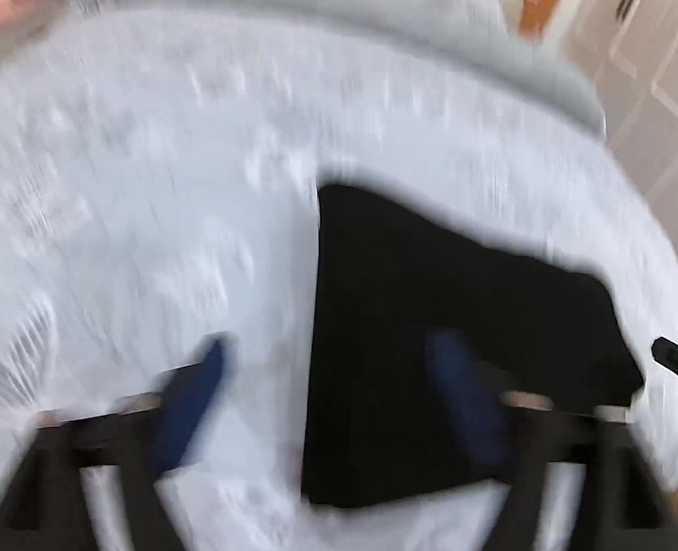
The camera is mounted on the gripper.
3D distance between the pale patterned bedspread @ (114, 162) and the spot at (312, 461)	0.330 m
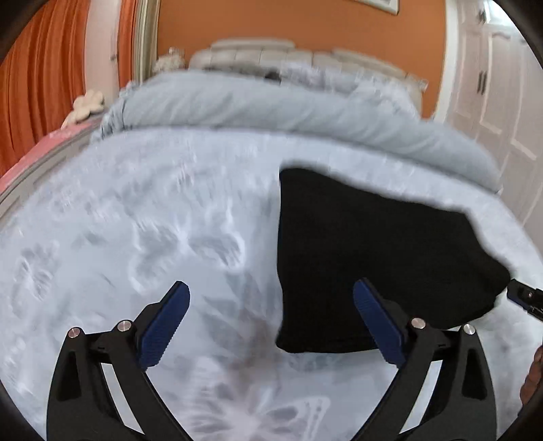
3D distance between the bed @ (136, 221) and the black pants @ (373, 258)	0.300 m
